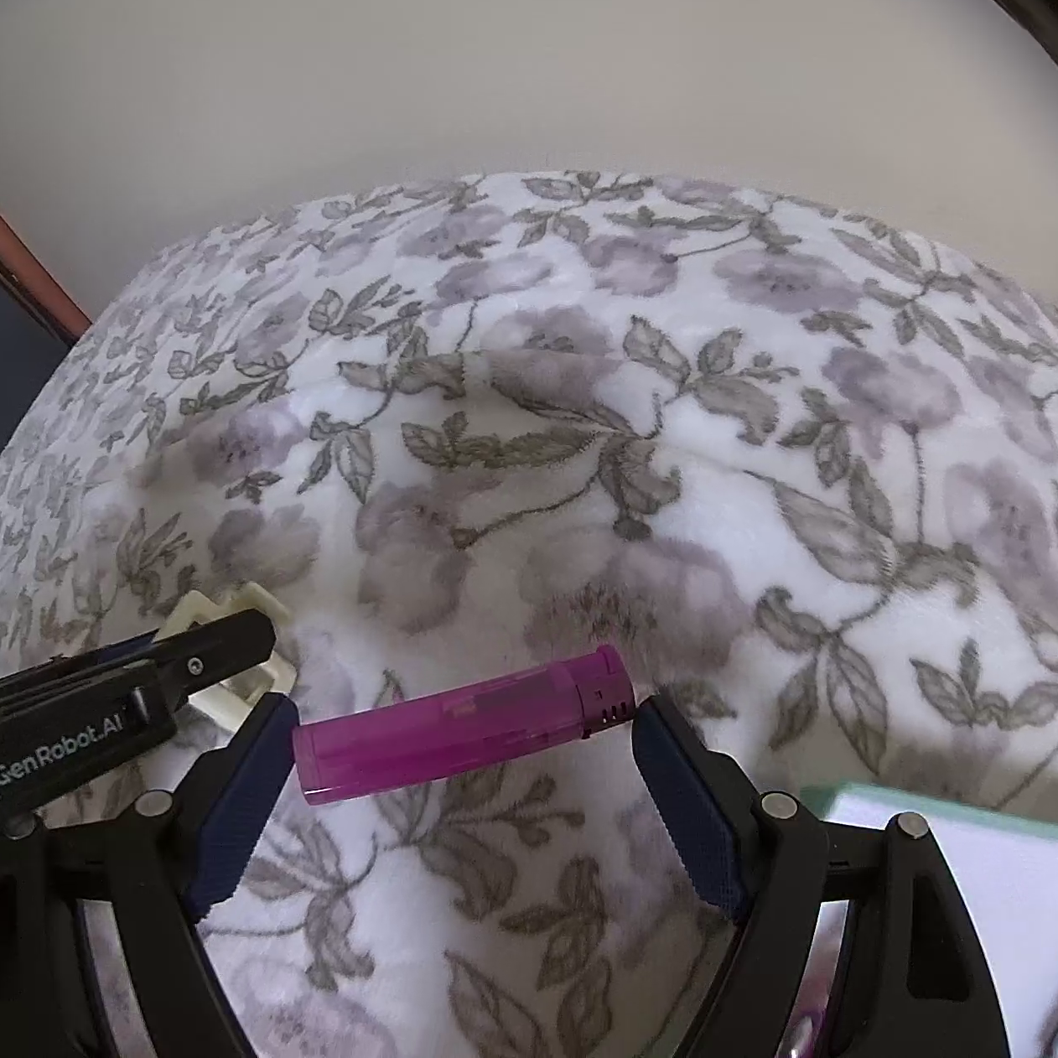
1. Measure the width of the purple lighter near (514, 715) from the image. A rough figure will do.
19 mm
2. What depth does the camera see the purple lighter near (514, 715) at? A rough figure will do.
112 mm
